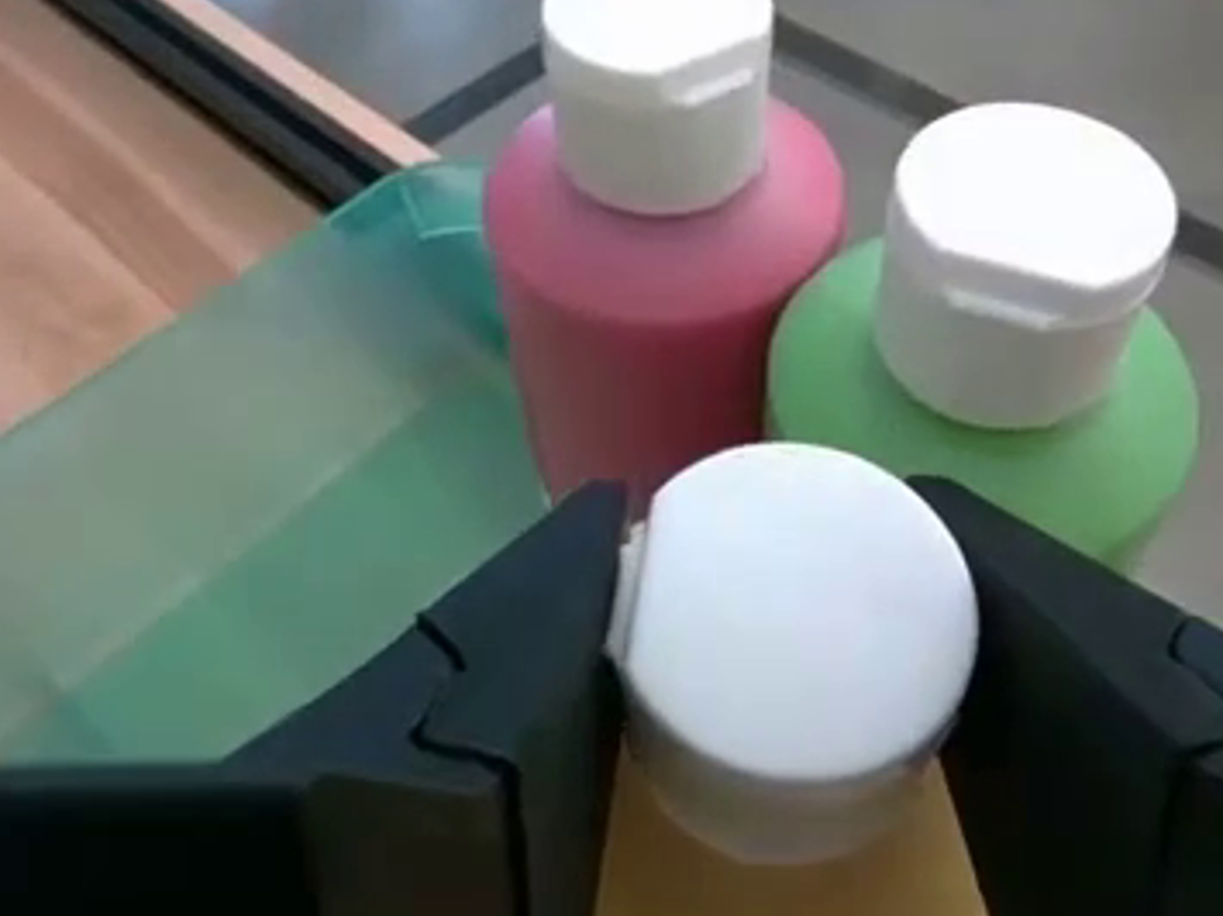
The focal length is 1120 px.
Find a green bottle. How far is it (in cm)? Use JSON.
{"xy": [976, 352], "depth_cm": 10.8}
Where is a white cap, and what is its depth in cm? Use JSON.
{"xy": [656, 8], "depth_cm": 12.9}
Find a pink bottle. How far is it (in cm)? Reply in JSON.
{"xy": [663, 198], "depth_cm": 13.4}
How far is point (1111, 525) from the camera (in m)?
0.117
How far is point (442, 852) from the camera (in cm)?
4.6
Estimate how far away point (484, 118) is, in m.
1.701
